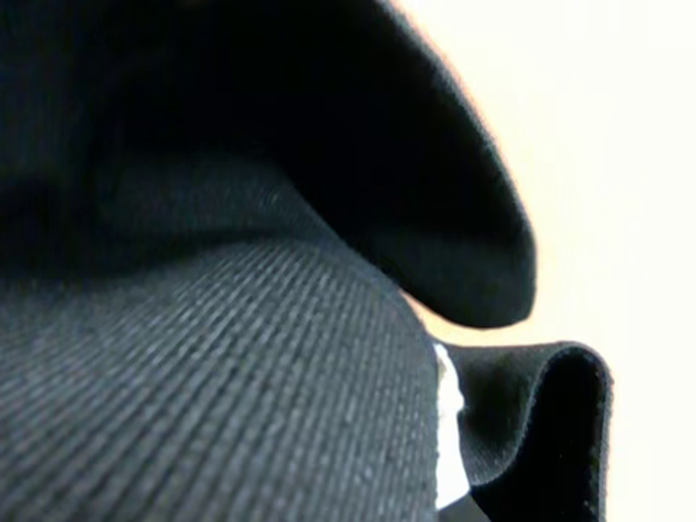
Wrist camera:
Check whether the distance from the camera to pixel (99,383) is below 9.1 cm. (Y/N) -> Y.
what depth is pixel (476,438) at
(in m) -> 0.082 m.
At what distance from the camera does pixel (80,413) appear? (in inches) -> 1.8 in.
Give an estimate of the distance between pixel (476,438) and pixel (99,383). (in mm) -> 61 mm.
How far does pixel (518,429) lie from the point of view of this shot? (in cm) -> 7.8 cm.
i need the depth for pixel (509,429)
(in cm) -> 7.9 cm.
